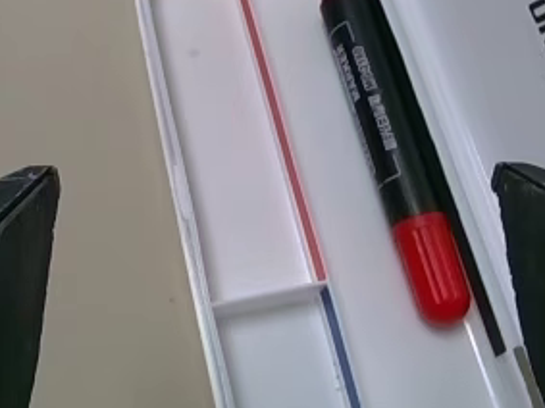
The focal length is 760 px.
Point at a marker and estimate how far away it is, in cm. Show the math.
Position in the image: (420, 231)
Edge pixels: (366, 160), (418, 144)
Size in the image = √((418 − 366)² + (160 − 144)²) = 54 px
Actual size ≈ 1.7 cm
Distance from the camera = focal length × actual size ÷ size in the image = 760 × 1.7 ÷ 54 = 23.9 cm
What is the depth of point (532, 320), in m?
0.105
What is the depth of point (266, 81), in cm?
25.9
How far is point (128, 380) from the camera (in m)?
0.219
